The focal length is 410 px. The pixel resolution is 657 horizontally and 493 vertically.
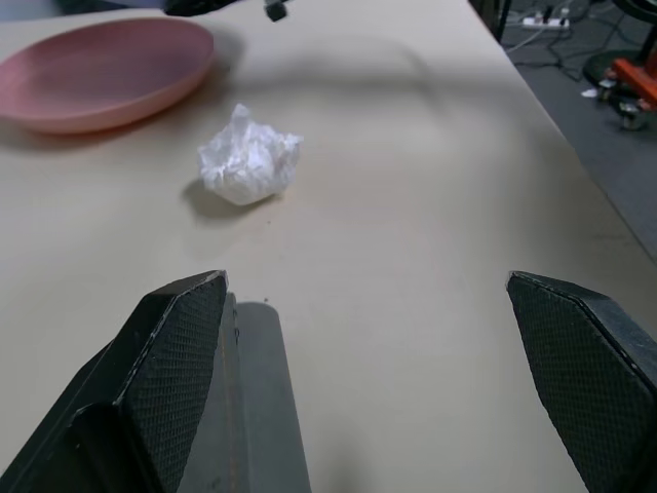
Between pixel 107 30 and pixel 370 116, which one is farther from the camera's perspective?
pixel 107 30

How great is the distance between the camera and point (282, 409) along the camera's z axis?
161 millimetres

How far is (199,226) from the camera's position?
0.24 m

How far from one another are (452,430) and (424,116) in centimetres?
22.4

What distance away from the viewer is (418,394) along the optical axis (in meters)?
0.16

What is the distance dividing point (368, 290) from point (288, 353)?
49mm

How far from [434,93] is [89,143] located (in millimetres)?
274

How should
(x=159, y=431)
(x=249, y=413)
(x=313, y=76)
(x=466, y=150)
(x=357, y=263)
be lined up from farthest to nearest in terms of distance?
(x=313, y=76), (x=466, y=150), (x=357, y=263), (x=249, y=413), (x=159, y=431)

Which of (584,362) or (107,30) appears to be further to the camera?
(107,30)

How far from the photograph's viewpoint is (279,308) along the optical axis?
0.20 meters

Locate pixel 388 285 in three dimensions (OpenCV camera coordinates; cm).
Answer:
(2.9, 1.8, 19.8)

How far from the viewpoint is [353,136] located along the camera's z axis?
11.38 inches

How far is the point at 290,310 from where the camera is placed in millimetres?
193

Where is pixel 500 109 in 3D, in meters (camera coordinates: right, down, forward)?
(0.126, -0.103, 0.298)

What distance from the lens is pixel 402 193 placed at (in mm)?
243

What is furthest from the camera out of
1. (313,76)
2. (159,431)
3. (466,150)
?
(313,76)

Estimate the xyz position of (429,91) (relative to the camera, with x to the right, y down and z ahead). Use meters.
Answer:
(0.080, -0.126, 0.324)

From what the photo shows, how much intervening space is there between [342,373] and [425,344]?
0.04m

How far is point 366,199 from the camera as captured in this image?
24.2 cm

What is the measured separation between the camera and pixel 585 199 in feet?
0.75

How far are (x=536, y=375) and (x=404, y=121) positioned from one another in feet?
0.79

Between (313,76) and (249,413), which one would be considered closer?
(249,413)

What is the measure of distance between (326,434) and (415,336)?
56mm
